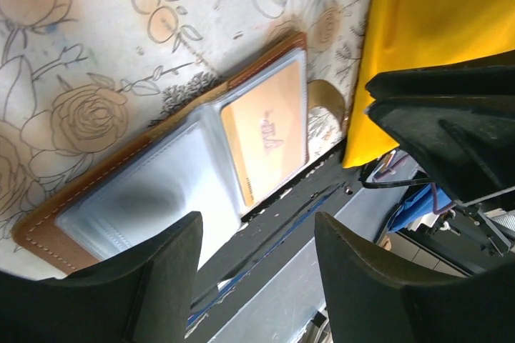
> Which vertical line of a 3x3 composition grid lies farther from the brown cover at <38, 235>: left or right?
Right.
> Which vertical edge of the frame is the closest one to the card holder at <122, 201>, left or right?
Left.
